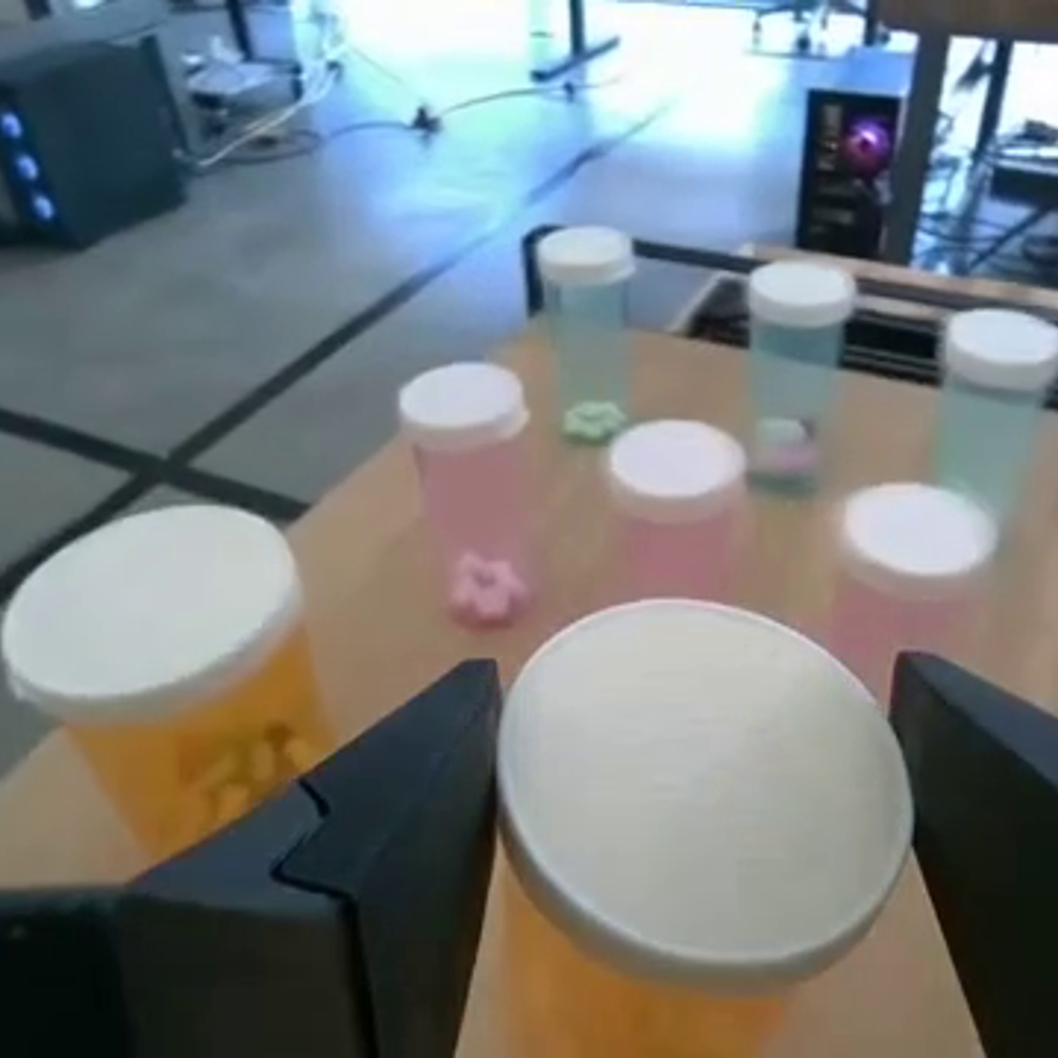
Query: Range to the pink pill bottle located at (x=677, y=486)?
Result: About 179 millimeters
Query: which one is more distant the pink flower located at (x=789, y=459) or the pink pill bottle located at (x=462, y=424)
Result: The pink flower
